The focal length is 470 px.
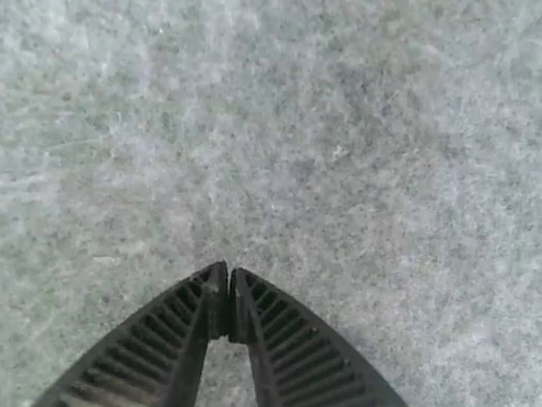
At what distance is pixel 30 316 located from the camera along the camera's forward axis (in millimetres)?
118

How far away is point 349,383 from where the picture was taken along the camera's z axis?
0.089 meters

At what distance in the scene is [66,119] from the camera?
11.7 centimetres

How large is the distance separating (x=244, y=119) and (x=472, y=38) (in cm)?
7.4

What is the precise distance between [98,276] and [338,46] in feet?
0.295

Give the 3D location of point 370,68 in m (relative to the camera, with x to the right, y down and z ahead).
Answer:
(0.029, -0.039, 0.136)

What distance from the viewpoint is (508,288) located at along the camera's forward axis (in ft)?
0.497

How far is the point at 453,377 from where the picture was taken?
0.148 m

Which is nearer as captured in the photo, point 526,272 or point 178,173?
point 178,173

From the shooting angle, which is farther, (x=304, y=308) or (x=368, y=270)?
(x=368, y=270)

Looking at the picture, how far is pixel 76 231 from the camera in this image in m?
0.119

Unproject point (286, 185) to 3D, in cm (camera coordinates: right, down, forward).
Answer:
(0.4, -0.5, 13.2)

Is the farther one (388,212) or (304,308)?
(388,212)

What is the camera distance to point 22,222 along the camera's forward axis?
116mm

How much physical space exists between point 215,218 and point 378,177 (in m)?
0.049

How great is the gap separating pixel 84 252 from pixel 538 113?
0.141 meters

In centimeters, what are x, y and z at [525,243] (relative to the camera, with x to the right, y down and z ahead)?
(8.1, 1.3, 15.2)

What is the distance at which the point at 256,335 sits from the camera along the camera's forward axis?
0.335 ft

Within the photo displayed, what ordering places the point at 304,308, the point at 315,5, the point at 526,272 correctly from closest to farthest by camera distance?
1. the point at 304,308
2. the point at 315,5
3. the point at 526,272

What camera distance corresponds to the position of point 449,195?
145 millimetres

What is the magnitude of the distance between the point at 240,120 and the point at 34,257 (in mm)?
63

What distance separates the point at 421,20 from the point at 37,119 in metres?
0.109

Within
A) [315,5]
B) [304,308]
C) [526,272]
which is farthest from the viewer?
[526,272]
